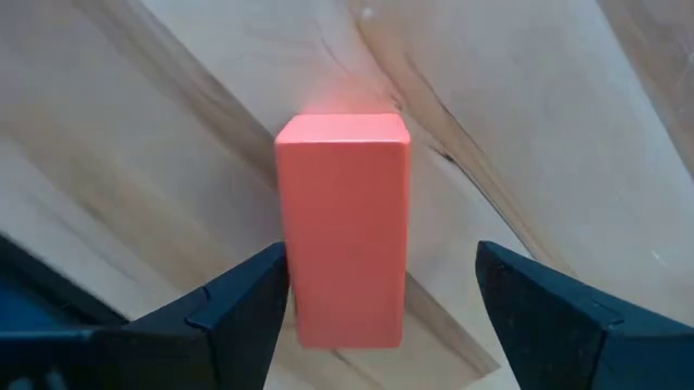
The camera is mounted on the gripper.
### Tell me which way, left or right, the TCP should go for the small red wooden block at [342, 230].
left

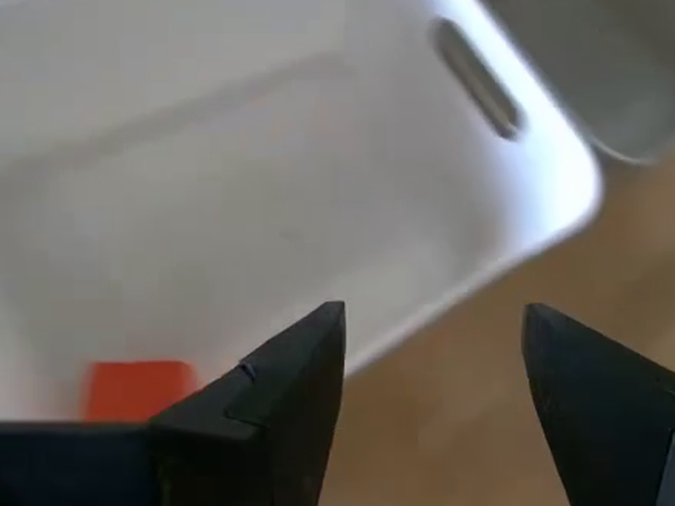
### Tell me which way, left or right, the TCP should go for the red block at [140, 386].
left

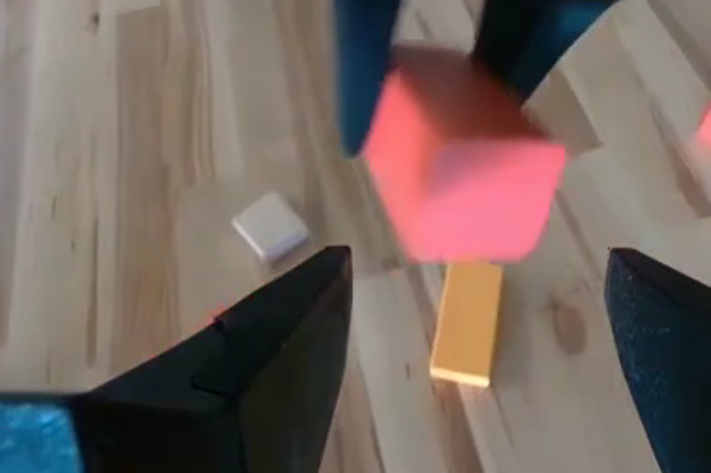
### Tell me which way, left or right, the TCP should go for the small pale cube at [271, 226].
left

